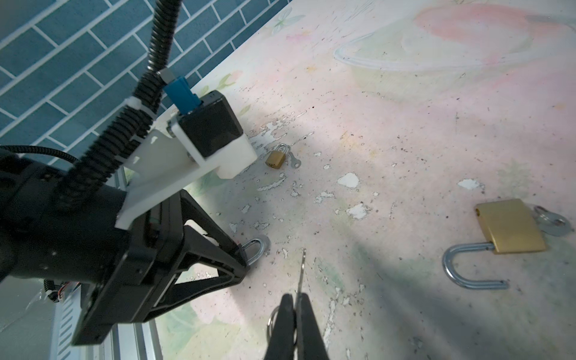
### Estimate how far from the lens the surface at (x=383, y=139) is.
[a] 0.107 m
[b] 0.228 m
[b]

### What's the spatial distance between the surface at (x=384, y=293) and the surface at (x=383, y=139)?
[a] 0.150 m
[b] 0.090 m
[a]

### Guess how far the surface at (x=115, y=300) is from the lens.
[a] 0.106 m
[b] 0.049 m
[a]

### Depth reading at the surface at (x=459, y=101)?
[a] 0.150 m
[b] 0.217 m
[b]

